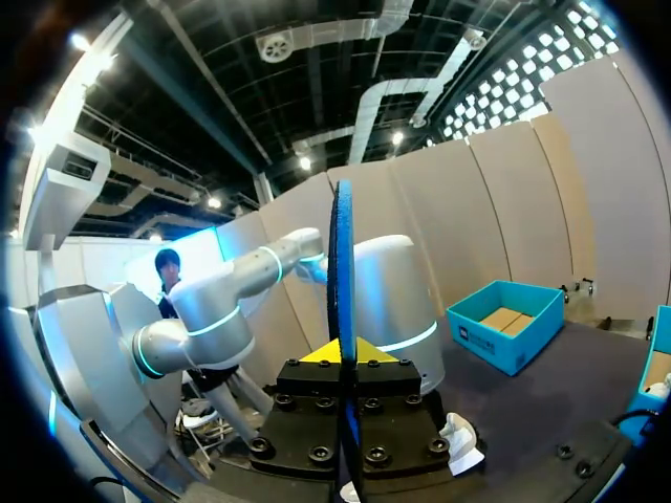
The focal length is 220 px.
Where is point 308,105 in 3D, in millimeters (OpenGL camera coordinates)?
(-998, 3666, -4325)

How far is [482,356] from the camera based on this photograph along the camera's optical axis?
585 mm

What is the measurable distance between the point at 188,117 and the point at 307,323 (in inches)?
184.89

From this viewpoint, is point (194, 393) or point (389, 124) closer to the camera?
point (194, 393)

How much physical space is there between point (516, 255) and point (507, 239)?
0.591 ft

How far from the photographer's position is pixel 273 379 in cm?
202.1

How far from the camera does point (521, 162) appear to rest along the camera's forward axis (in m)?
1.46

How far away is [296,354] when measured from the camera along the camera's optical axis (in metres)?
2.08

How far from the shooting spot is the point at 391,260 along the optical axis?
0.22 m

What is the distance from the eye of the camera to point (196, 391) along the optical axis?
1383 mm

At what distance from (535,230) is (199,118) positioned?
17.849ft

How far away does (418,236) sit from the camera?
1946mm

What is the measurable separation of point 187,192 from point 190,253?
477.2 centimetres

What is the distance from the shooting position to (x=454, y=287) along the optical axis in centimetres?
193.1

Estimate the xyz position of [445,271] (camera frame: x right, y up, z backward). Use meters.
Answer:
(0.887, -0.132, -1.934)

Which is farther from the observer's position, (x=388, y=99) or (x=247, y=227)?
(x=388, y=99)

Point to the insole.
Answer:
[342,261]

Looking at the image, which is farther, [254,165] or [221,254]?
[254,165]
